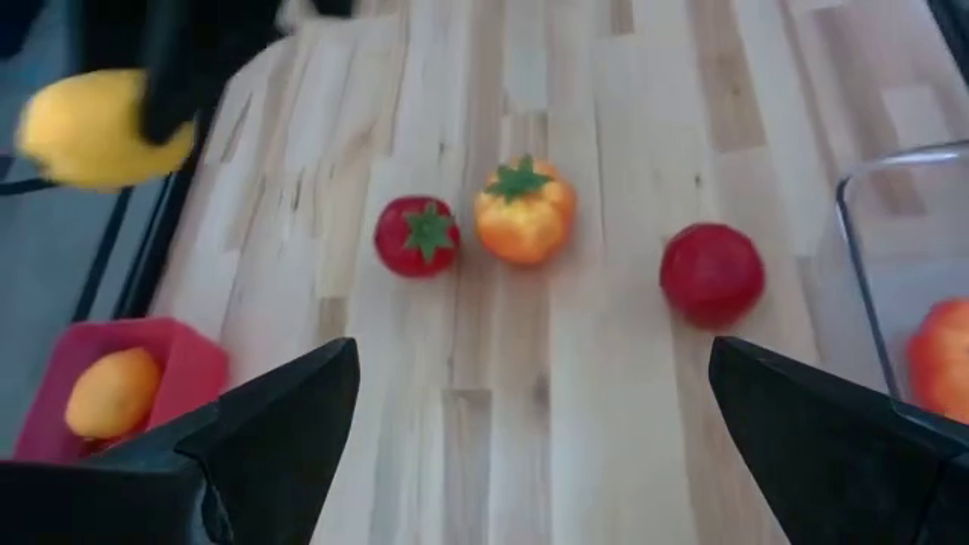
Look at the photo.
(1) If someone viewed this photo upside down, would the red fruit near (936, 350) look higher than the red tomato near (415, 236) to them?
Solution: yes
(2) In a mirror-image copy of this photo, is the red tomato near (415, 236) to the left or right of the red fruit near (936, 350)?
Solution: right
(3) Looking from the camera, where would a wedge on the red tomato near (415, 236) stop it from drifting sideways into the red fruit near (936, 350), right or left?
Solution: right
